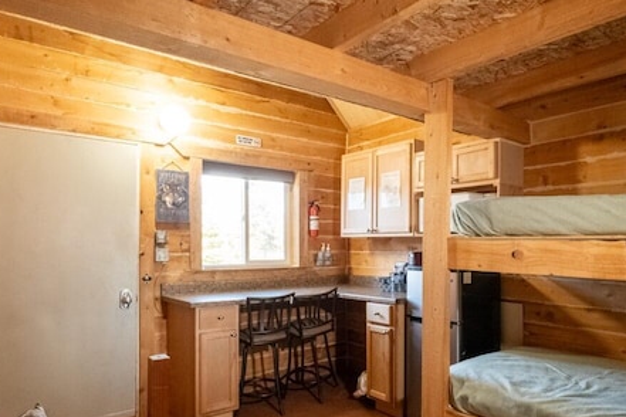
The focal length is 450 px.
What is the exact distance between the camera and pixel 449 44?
251 centimetres

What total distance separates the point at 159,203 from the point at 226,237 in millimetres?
743

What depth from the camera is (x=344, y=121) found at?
4.94 meters

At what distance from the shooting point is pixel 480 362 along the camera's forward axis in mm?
2503

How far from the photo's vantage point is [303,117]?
4694 mm

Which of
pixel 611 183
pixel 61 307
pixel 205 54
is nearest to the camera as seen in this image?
pixel 205 54

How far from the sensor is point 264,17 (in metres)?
2.48

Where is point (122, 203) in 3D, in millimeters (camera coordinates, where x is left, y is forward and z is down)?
(1445, 3693, -24)

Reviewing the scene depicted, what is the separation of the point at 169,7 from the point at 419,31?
1288 millimetres

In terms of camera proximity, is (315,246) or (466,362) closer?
(466,362)

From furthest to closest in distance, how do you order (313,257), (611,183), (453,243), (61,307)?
(313,257) → (61,307) → (611,183) → (453,243)

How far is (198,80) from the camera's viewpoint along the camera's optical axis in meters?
4.13

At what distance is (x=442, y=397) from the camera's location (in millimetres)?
2346

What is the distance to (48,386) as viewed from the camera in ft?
10.9

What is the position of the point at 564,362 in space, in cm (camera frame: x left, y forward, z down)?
(-150, 249, 92)

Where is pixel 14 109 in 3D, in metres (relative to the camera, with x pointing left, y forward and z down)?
(2.00, 3.39, -0.65)

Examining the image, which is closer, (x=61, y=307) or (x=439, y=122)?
(x=439, y=122)

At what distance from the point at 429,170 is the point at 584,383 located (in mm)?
1378

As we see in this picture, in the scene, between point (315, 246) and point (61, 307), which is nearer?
point (61, 307)

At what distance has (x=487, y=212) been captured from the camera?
2.24 metres

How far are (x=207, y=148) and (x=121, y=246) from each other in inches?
43.2

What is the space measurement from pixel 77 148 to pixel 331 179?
7.57 feet

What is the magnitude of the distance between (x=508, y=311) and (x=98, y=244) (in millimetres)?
3166
